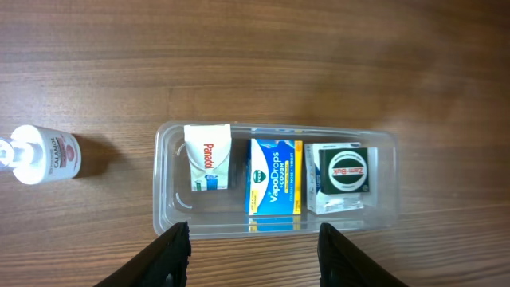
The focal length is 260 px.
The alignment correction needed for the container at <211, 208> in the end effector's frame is 6.7 cm to the left and 18.6 cm down.
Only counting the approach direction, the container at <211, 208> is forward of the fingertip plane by 23.7 cm.
